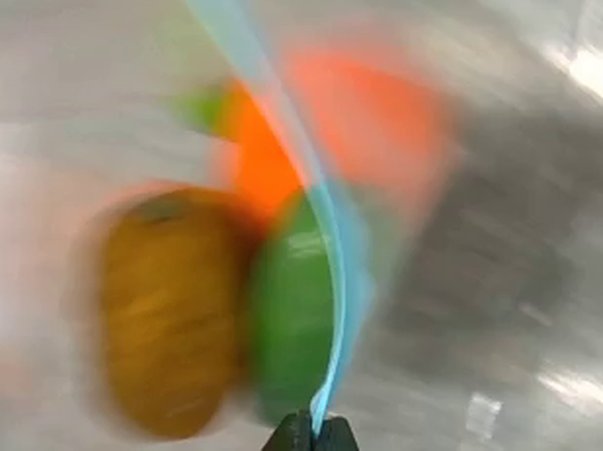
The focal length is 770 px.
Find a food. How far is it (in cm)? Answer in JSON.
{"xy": [174, 252], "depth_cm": 19.9}
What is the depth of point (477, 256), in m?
0.322
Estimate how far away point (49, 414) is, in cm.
49.9
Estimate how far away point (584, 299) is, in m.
0.301
